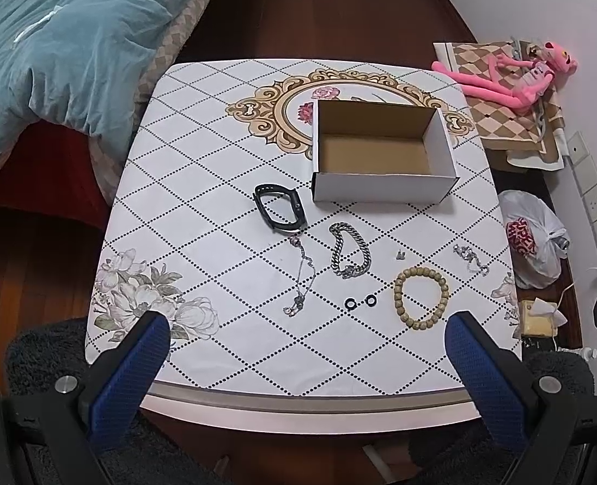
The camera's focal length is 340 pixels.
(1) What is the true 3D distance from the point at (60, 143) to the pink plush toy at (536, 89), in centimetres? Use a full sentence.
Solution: The point at (60, 143) and the pink plush toy at (536, 89) are 114.2 cm apart.
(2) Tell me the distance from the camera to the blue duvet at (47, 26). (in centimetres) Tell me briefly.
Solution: The depth of the blue duvet at (47, 26) is 35.6 cm.
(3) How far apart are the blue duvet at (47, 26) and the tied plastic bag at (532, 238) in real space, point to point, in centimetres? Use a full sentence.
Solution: The vector from the blue duvet at (47, 26) to the tied plastic bag at (532, 238) has a length of 113.4 cm.
